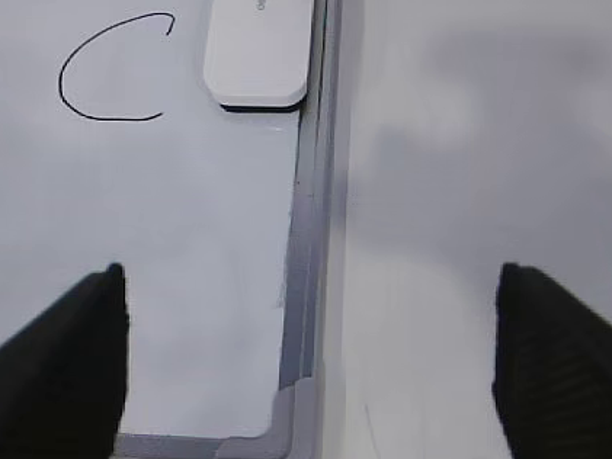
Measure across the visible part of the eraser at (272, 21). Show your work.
Real size ≈ 6.0 cm
Opposite edges: (212, 17), (312, 25)
Apparent size = √((312 - 212)² + (25 - 17)²) = 100 px
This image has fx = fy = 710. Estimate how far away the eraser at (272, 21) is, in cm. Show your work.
Distance = focal length · real size / apparent size = 710 · 6.0 / 100 = 42.6 cm
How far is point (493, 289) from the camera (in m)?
0.380
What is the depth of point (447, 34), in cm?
46.1
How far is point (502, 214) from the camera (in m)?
0.399
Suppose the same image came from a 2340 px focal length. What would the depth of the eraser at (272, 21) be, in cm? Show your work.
Distance = focal length · real size / apparent size = 2340 · 6.0 / 100 = 140.4 cm
